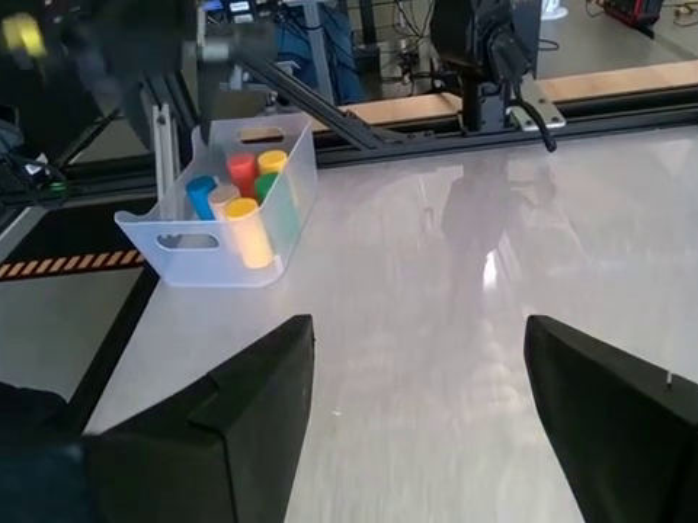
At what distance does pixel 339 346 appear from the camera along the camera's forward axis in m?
0.366

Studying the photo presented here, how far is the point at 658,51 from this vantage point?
269.0 centimetres

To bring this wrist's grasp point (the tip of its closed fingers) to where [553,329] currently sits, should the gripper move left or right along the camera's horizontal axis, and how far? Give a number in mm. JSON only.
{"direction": "right", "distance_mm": 26}

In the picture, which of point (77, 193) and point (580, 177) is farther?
point (77, 193)

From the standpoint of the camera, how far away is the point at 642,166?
18.70 inches

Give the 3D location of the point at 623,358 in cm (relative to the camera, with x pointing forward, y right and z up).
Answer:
(8.0, 4.8, -1.7)

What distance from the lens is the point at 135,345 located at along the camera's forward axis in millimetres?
406

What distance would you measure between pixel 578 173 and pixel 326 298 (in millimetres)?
299

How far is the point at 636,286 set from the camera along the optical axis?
35.6cm

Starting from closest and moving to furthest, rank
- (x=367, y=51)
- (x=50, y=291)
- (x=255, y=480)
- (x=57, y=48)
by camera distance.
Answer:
(x=255, y=480), (x=57, y=48), (x=50, y=291), (x=367, y=51)

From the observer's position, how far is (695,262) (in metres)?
0.364

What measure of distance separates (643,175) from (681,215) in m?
0.073

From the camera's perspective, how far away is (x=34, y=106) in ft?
8.598

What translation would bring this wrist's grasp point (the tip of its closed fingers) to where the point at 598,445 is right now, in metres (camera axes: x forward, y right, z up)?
(-0.034, 0.025, -0.012)

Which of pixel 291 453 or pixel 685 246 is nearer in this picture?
pixel 291 453

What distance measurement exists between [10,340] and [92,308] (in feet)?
0.881

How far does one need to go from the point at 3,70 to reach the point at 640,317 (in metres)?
3.015

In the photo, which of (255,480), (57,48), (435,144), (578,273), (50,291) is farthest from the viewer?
(50,291)

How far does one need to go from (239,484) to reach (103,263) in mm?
1983

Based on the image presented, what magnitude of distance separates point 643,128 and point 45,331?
177.5 centimetres

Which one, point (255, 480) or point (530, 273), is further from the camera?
point (530, 273)

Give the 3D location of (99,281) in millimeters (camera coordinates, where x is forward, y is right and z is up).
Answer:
(1771, -919, -72)

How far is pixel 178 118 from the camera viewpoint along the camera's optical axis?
1.773ft

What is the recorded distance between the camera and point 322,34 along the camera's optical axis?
1.755 metres

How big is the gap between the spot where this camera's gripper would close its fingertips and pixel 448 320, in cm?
26.7

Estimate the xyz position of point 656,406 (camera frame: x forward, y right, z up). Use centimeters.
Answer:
(6.2, 4.2, -2.0)

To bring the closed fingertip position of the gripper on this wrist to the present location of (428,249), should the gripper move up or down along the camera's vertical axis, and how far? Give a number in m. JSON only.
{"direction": "up", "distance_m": 0.030}
